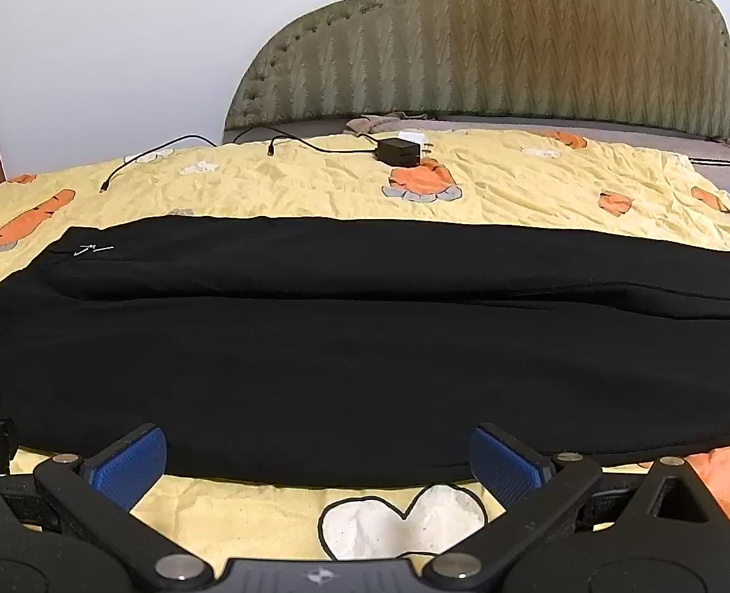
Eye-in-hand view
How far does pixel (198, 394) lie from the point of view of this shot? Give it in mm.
270 mm

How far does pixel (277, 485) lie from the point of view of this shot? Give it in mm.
220 mm

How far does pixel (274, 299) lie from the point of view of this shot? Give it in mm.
365 mm

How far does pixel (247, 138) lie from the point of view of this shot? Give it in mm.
1194 mm

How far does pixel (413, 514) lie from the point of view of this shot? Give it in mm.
205 mm

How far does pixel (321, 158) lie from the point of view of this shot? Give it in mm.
730 mm

